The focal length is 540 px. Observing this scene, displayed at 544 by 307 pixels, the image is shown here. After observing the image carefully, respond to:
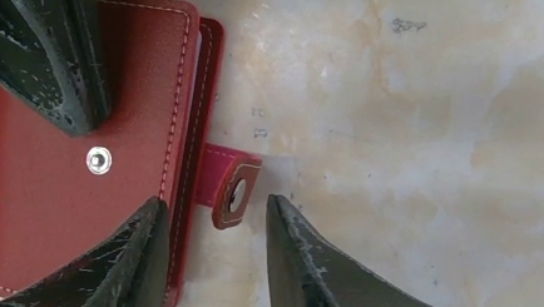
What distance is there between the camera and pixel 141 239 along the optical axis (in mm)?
108

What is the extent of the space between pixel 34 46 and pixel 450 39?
0.398 feet

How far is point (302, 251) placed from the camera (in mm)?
105

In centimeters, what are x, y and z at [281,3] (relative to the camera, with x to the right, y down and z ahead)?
(0.3, -4.9, 17.6)

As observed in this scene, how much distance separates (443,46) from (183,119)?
8.3cm

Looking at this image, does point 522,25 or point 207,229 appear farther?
point 207,229

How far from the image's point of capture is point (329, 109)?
0.18 meters

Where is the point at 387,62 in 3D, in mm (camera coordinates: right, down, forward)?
(36, -29, 174)

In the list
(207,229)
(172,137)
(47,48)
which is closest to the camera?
(47,48)

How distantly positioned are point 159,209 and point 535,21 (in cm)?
12.4

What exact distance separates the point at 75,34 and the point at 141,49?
0.03 meters

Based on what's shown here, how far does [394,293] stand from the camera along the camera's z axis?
8.8 centimetres

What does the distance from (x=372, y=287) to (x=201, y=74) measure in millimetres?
102

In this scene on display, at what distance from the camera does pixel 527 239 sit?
0.17 m

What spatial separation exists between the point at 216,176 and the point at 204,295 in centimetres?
4.4

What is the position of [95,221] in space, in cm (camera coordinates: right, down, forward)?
(-5.6, 2.1, 16.8)

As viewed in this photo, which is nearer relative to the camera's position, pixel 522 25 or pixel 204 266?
pixel 522 25

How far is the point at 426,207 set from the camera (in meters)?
0.18

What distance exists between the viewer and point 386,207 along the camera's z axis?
180 millimetres

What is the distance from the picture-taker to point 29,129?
6.68 inches

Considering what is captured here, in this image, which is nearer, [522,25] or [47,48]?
[47,48]

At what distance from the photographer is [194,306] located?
193 millimetres

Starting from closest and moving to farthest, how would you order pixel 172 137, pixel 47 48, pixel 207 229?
pixel 47 48 → pixel 172 137 → pixel 207 229
